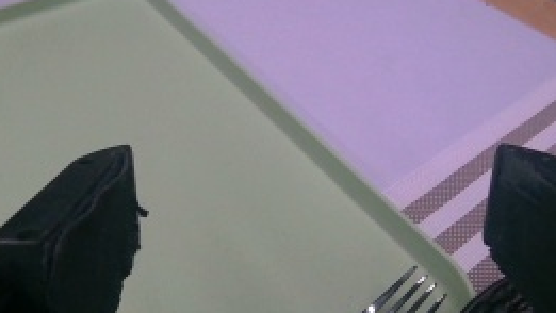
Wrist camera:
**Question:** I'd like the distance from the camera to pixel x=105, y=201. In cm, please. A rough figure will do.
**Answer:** 8

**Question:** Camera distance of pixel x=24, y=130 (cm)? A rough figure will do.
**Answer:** 28

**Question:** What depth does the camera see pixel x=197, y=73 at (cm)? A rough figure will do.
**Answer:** 32

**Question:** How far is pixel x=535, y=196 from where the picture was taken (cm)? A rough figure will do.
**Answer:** 8

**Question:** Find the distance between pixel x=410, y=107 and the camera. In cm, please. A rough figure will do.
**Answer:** 31

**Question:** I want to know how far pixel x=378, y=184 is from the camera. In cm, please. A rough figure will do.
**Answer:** 27

